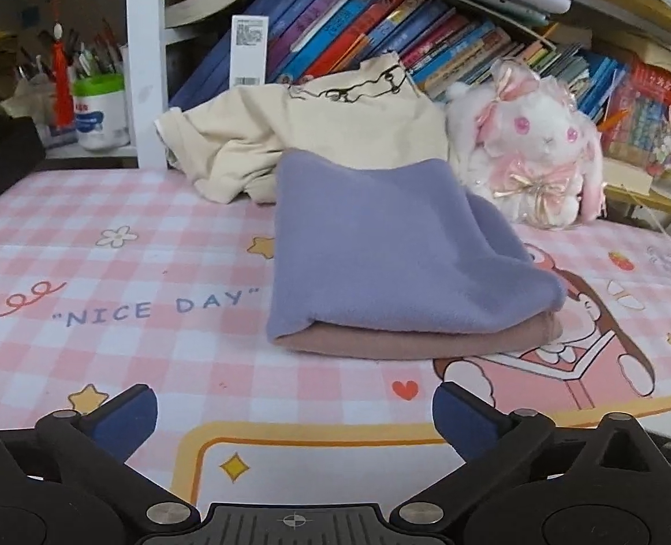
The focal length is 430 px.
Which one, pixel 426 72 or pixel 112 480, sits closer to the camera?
pixel 112 480

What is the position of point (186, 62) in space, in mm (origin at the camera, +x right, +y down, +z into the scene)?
(-194, -285, 508)

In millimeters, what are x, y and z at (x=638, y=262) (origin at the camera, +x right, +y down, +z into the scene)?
(376, -15, 437)

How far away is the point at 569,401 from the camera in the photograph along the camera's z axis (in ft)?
0.83

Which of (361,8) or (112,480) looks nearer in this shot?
(112,480)

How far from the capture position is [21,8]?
554mm

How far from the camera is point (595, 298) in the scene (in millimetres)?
359

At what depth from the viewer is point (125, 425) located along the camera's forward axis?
0.350 ft

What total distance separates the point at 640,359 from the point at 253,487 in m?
0.32

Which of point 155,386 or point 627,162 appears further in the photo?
point 627,162

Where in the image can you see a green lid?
(98, 85)

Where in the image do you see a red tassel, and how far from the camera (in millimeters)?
(62, 76), 424 millimeters

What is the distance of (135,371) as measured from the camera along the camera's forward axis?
23.6 cm

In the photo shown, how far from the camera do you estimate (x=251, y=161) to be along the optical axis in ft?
1.39

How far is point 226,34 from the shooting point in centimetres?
45.9

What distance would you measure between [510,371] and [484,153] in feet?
0.85

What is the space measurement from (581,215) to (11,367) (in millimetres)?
600

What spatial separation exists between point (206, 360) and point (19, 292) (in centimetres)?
17.6

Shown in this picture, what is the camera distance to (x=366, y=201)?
0.34 m
